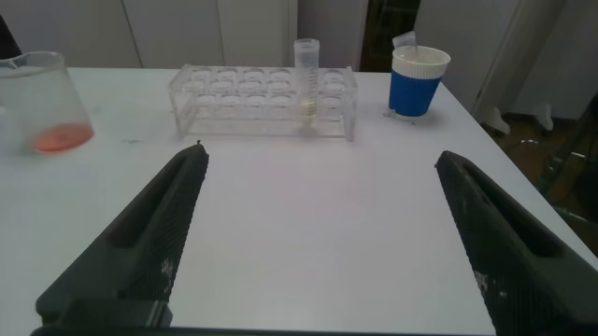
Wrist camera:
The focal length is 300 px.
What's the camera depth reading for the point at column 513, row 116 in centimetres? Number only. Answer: 183.3
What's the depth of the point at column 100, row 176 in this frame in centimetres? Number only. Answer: 35.4
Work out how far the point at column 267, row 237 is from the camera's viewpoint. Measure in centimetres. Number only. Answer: 28.9
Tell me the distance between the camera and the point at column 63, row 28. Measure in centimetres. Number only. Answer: 117.2
